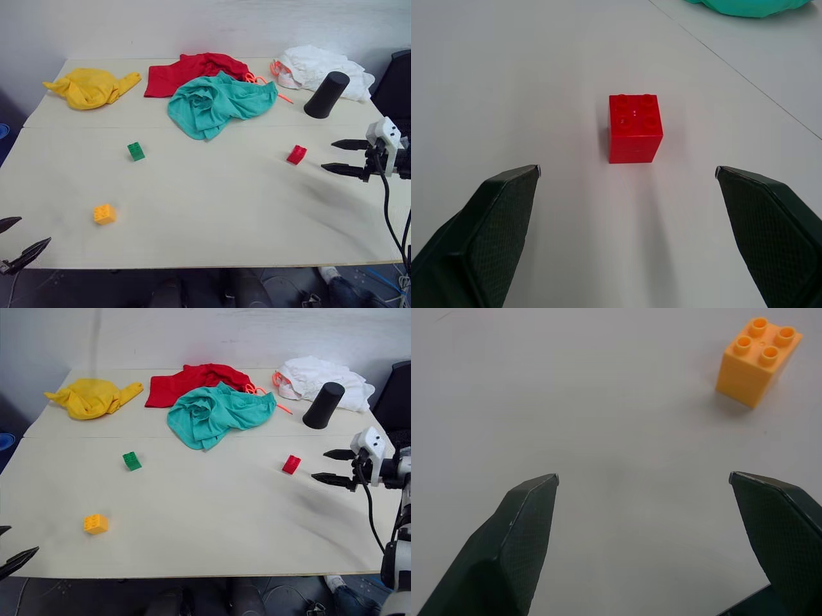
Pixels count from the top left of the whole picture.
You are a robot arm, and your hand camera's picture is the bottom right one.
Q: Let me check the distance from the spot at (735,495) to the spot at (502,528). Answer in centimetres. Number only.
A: 8.2
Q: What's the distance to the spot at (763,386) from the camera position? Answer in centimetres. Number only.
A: 15.5
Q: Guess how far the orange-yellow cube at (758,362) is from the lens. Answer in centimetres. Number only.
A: 15.0
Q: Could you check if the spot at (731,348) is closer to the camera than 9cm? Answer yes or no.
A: No
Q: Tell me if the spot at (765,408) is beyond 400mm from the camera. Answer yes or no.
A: No
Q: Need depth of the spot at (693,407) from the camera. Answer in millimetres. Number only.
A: 176
